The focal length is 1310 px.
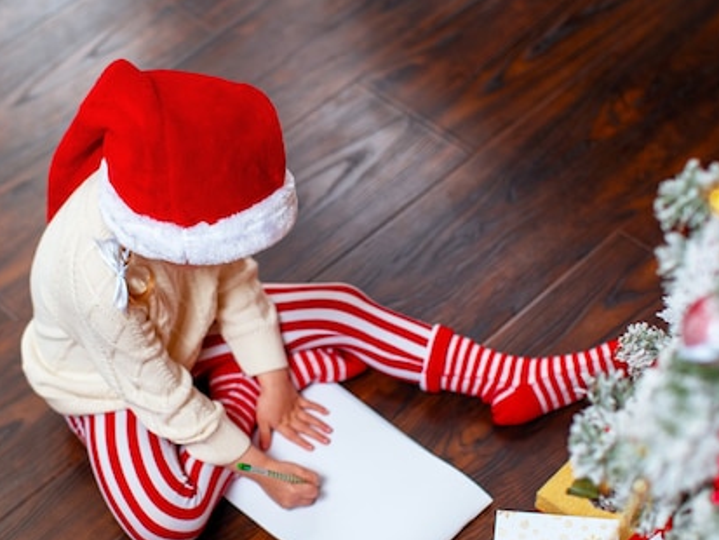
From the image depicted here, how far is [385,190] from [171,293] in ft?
1.52

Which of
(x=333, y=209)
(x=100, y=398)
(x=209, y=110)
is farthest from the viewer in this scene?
(x=333, y=209)

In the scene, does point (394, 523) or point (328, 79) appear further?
point (328, 79)

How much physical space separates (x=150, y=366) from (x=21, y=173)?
58 cm

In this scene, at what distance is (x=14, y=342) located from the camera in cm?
154

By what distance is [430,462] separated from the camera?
140 cm

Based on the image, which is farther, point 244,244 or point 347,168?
point 347,168

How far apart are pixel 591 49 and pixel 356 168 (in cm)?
37

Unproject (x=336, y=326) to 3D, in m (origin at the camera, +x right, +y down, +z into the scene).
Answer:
(-0.03, 0.06, 1.45)

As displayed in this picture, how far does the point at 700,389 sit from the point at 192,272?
2.22 feet

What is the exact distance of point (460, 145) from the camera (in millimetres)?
1698

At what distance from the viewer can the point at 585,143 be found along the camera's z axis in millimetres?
1683

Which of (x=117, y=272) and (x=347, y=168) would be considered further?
(x=347, y=168)

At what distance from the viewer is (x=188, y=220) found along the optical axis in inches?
42.4

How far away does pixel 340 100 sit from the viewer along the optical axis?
1759mm

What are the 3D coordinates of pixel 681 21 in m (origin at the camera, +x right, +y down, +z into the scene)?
(0.44, -0.34, 1.80)

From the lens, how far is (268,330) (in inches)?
54.7

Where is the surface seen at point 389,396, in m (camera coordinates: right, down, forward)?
(0.03, 0.14, 1.48)

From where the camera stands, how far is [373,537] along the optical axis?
1344 mm

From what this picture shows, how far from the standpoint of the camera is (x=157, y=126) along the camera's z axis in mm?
1060

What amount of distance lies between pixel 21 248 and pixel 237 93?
64cm

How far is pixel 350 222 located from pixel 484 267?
18cm

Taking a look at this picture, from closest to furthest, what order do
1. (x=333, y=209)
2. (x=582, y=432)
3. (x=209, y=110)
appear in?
(x=582, y=432) → (x=209, y=110) → (x=333, y=209)
